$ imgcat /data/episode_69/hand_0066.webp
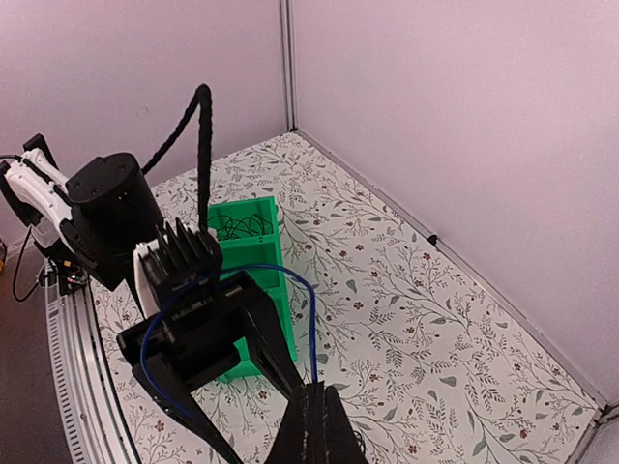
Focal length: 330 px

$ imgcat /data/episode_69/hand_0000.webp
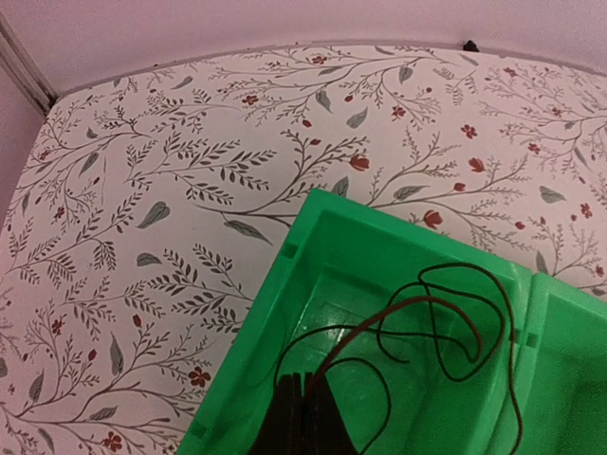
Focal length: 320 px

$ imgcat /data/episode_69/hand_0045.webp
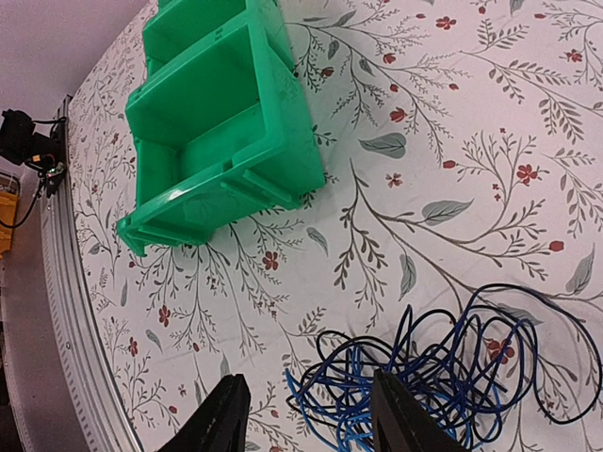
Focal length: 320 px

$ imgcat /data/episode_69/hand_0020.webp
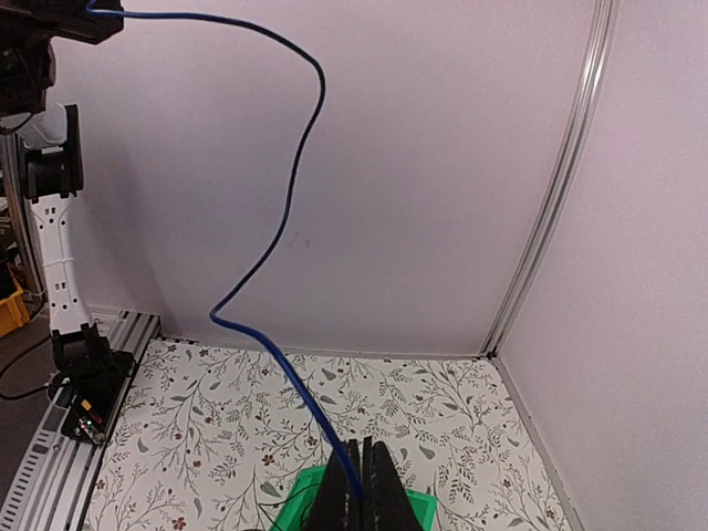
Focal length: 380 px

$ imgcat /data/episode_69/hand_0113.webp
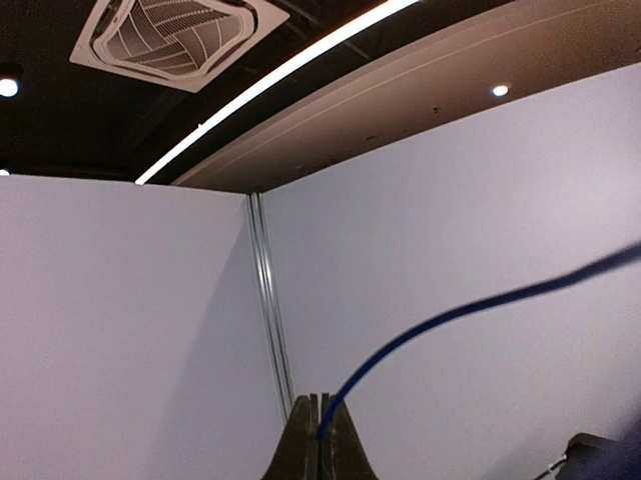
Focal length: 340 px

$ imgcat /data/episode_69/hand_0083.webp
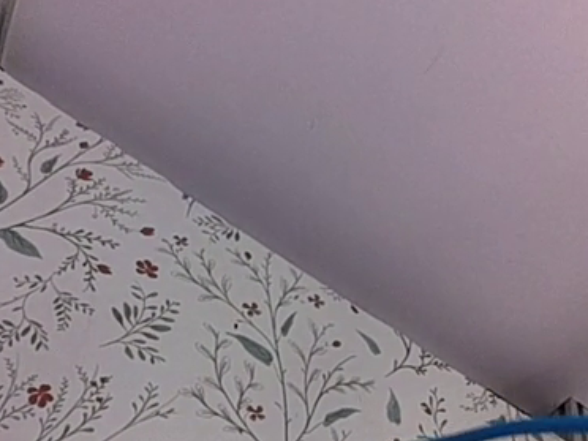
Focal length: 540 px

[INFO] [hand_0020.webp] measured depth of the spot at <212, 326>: 72.8 centimeters.
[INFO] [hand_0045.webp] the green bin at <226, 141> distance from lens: 27.2 centimeters.
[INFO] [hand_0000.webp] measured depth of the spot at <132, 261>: 23.1 centimeters.
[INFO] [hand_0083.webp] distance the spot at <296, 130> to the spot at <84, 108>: 22.9 centimeters.
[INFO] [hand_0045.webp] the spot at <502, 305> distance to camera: 15.4 centimeters.
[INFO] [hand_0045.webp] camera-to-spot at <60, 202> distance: 44.8 centimeters.
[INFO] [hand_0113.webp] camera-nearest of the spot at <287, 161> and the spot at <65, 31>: The spot at <65, 31>.
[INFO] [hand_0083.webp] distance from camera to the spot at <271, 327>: 37.1 centimeters.
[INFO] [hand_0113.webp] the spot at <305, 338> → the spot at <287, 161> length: 296.4 centimeters.
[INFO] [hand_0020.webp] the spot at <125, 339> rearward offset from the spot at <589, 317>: 8.8 centimeters.
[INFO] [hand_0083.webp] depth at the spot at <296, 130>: 46.2 centimeters.
